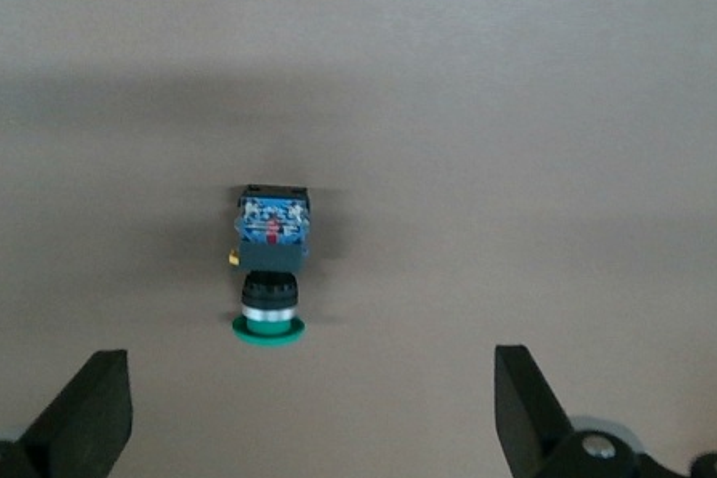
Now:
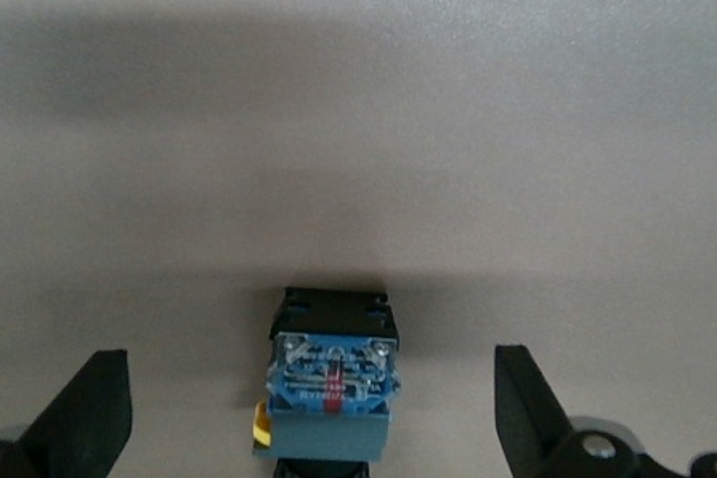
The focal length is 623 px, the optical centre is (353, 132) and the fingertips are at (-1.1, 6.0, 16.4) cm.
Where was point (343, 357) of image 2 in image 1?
[276, 211]
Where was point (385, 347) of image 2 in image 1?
[300, 205]
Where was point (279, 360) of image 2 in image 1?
[242, 213]
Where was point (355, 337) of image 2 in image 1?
[283, 199]
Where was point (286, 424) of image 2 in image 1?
[247, 250]
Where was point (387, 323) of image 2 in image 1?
[303, 195]
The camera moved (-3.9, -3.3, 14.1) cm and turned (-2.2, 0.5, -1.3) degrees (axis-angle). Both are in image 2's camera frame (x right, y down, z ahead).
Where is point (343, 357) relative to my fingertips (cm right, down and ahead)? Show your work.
Match in image 1: (276, 211)
Lens distortion: small
With the camera's turn undone = (276, 211) rotated by (2.2, -0.5, 1.3) degrees = (269, 185)
Parallax in y = 185 - 357 = -172 px
Pixels from centre = 185 - 132 = 53 px
Depth = (focal length * move down - pixels from centre * move ahead) / parallax = (623 * (-3.3) - 53 * 14.1) / (-172) = (-2055.9 - 747.3) / (-172) = -2803.2 / (-172) = 16.3 cm
Right of the camera = (x - centre x) * depth / focal length = (343 - 353) * 16.3 / 623 = -0.3 cm
Down from the camera = (y - centre y) * depth / focal length = (357 - 132) * 16.3 / 623 = 5.9 cm
Offset = (right, down, depth) - fingertips = (-0.3, 5.9, 16.3) - (-1.1, 6.0, 16.4) = (0.8, -0.1, -0.1) cm
Between the fingers? yes
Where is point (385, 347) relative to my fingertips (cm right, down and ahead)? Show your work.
Match in image 1: (300, 205)
Lens distortion: small
With the camera's turn undone = (300, 205) rotated by (2.2, -0.5, 1.3) degrees = (293, 180)
Parallax in y = 180 - 347 = -167 px
Pixels from centre = 180 - 132 = 48 px
Depth = (focal length * move down - pixels from centre * move ahead) / parallax = (623 * (-3.3) - 48 * 14.1) / (-167) = (-2055.9 - 676.8) / (-167) = -2732.7 / (-167) = 16.4 cm
Right of the camera = (x - centre x) * depth / focal length = (385 - 353) * 16.4 / 623 = 0.8 cm
Down from the camera = (y - centre y) * depth / focal length = (347 - 132) * 16.4 / 623 = 5.7 cm
Offset = (right, down, depth) - fingertips = (0.8, 5.7, 16.4) - (-1.1, 6.0, 16.4) = (1.9, -0.3, 0.0) cm
Between the fingers? yes
